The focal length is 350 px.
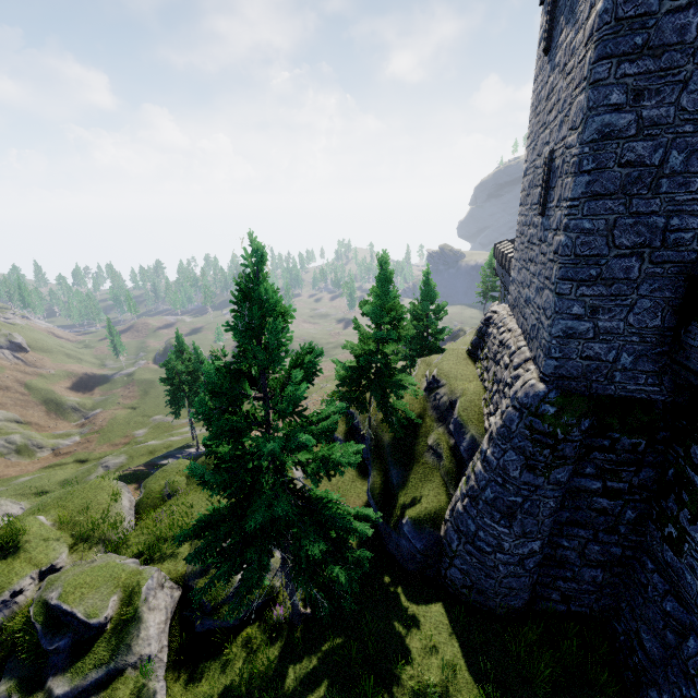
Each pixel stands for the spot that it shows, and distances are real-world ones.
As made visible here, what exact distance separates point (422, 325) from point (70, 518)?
97.2 ft

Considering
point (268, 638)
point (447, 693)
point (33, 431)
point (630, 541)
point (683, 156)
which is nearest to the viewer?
point (683, 156)

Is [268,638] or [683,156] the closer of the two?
[683,156]

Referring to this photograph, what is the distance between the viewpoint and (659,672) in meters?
9.42

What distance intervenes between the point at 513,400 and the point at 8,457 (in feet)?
233

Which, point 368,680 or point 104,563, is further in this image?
point 104,563

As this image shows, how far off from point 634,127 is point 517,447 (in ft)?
28.5

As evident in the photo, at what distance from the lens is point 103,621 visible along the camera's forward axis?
1055 cm

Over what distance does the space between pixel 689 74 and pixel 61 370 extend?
3945 inches

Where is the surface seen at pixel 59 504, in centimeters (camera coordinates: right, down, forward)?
(-1410, 757, 1700)

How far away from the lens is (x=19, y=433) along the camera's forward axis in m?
56.5

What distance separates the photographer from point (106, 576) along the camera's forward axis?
11.9m

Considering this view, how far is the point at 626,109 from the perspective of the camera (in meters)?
7.99

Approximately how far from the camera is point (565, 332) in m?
9.98

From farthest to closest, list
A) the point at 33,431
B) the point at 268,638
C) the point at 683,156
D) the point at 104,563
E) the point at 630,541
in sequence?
the point at 33,431, the point at 104,563, the point at 268,638, the point at 630,541, the point at 683,156

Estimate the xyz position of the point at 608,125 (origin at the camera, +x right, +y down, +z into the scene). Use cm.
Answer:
(607, -523, 818)

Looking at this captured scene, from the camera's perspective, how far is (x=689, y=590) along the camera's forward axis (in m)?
9.02

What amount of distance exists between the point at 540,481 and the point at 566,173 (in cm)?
880

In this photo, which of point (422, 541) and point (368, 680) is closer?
point (368, 680)

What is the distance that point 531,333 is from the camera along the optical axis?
1262cm

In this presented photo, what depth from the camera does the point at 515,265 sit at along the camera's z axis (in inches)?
684

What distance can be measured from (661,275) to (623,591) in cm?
991

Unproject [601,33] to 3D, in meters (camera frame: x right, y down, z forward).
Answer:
(5.66, -7.07, 7.82)
